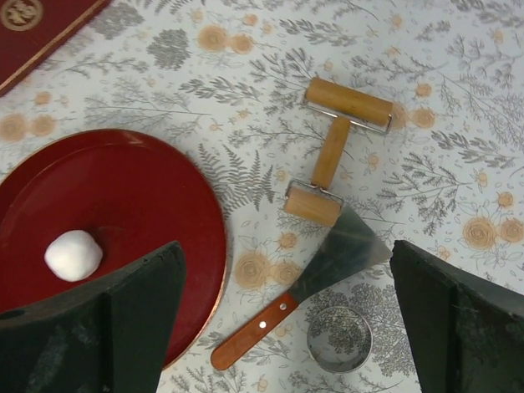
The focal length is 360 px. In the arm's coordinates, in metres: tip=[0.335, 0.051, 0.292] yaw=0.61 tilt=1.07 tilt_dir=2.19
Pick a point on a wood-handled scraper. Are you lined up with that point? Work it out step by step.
Wood-handled scraper: pixel (300, 288)
Where the gripper would land if lowered vertically: (294, 267)
Error right in the image ≈ 0.007 m
Error up in the image ≈ -0.025 m
Image right, in the arm's axes = (cos(yaw), sin(yaw)) = (cos(0.61), sin(0.61)) = (0.820, 0.573)
Image up, in the arm's axes = (-sin(yaw), cos(yaw)) = (-0.573, 0.820)
Move = error right × image right + error up × image up = 0.007 × (0.820, 0.573) + (-0.025) × (-0.573, 0.820) = (0.020, -0.016) m
Target = tip + move = (0.335, 0.051) + (0.020, -0.016) = (0.355, 0.035) m
Distance to move = √(0.020² + (-0.016)²) = 0.026 m
Lined up (within 0.02 m)? 0.026 ≥ 0.02, so no
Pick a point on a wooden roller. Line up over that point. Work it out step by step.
Wooden roller: pixel (333, 150)
Where the gripper would land if lowered vertically: (294, 267)
Error right in the image ≈ 0.047 m
Error up in the image ≈ 0.135 m
Image right, in the arm's axes = (cos(yaw), sin(yaw)) = (cos(0.61), sin(0.61)) = (0.820, 0.573)
Image up, in the arm's axes = (-sin(yaw), cos(yaw)) = (-0.573, 0.820)
Move = error right × image right + error up × image up = 0.047 × (0.820, 0.573) + 0.135 × (-0.573, 0.820) = (-0.039, 0.138) m
Target = tip + move = (0.335, 0.051) + (-0.039, 0.138) = (0.296, 0.189) m
Distance to move = √((-0.039)² + 0.138²) = 0.143 m
Already lined up (within 0.02 m)? 0.143 ≥ 0.02, so no
